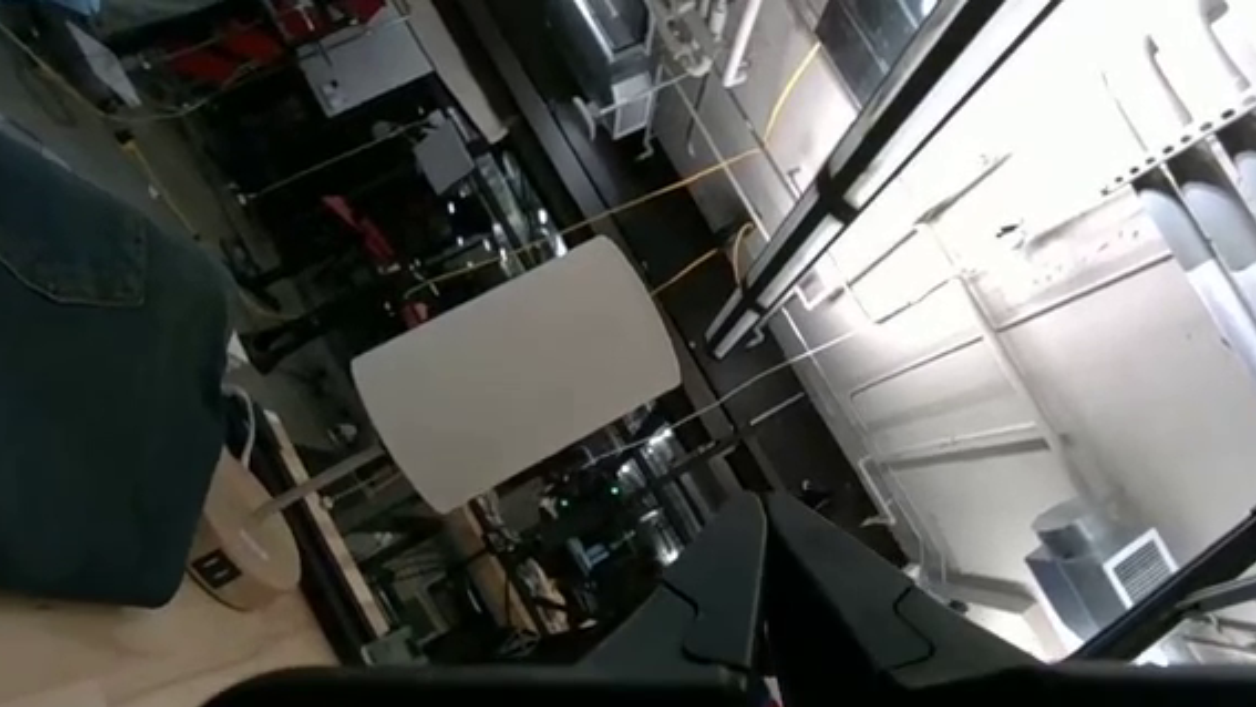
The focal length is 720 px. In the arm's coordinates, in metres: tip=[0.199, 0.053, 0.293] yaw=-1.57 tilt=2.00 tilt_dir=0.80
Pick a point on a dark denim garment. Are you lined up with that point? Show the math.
Dark denim garment: at (96, 291)
Going straight down, the gripper lands: below the image
Error right in the image ≈ -0.361 m
Error up in the image ≈ 0.196 m
Image right, in the arm's axes = (cos(yaw), sin(yaw)) = (cos(-1.57), sin(-1.57)) = (0.001, -1.000)
Image up, in the arm's axes = (-sin(yaw), cos(yaw)) = (1.000, 0.001)
Move = error right × image right + error up × image up = -0.361 × (0.001, -1.000) + 0.196 × (1.000, 0.001) = (0.196, 0.361) m
Goal = tip + move = (0.199, 0.053) + (0.196, 0.361) = (0.395, 0.414) m
Distance to move = √(0.196² + 0.361²) = 0.411 m
Lined up (within 0.02 m)? 0.411 ≥ 0.02, so no
